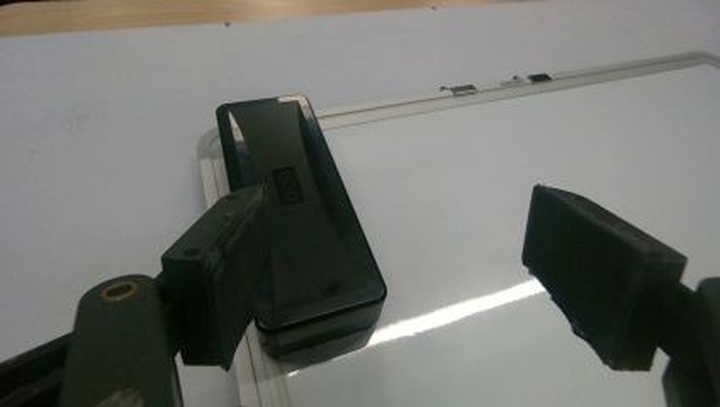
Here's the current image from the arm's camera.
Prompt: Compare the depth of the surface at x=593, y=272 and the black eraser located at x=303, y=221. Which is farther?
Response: The black eraser located at x=303, y=221

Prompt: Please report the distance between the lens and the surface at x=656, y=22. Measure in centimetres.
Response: 39.3 centimetres

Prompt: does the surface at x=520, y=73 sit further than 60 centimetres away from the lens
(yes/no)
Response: No

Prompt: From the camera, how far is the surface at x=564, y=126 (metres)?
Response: 0.259 metres

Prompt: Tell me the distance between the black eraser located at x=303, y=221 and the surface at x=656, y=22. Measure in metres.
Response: 0.464 metres

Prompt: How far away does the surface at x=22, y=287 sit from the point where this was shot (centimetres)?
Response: 16.0 centimetres

